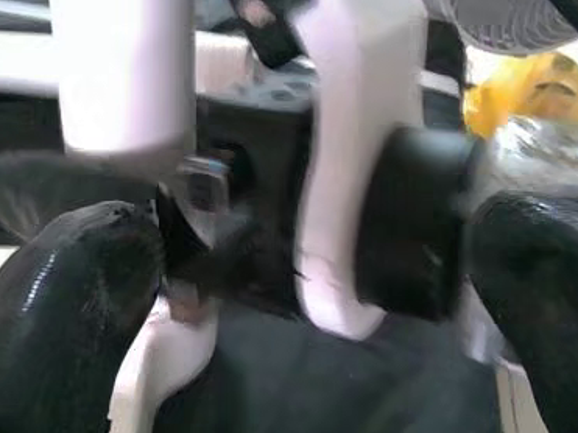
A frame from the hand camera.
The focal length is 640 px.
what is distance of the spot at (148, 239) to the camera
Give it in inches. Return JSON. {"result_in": 3.8}
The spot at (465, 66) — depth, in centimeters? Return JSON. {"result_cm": 55.6}
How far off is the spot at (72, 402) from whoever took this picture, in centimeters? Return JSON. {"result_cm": 6.8}
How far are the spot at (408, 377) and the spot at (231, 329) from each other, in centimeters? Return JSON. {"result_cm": 7.7}
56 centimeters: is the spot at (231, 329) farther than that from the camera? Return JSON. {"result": false}
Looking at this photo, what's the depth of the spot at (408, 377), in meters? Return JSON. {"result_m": 0.262}
